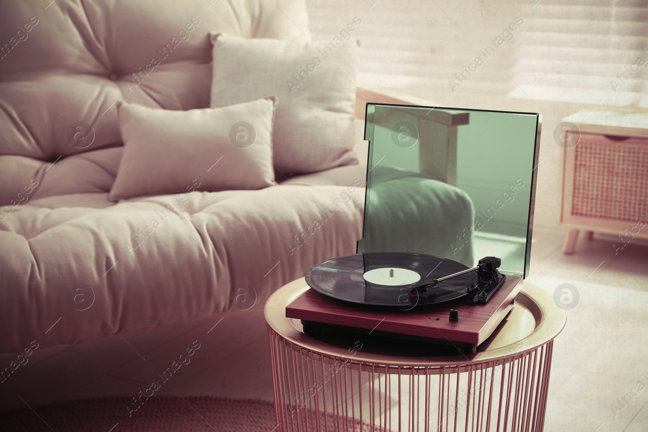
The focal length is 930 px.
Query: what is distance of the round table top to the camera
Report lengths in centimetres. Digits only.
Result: 153
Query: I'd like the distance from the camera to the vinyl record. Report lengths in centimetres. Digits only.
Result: 165
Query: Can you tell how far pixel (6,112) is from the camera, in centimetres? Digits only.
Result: 248
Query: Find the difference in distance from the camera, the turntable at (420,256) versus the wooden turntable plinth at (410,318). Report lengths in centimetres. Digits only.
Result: 25
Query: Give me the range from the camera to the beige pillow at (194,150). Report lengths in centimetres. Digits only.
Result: 239
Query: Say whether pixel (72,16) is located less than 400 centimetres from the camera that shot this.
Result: yes
